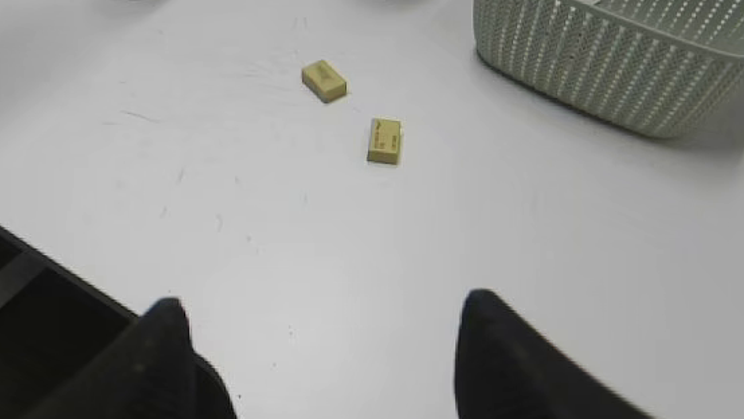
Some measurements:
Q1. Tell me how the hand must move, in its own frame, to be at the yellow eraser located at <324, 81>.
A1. 4 millimeters right / 43 millimeters down / 383 millimeters forward.

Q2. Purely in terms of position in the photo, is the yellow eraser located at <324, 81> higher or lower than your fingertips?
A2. Higher.

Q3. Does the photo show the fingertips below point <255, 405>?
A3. No.

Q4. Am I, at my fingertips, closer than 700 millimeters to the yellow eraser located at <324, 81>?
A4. Yes.

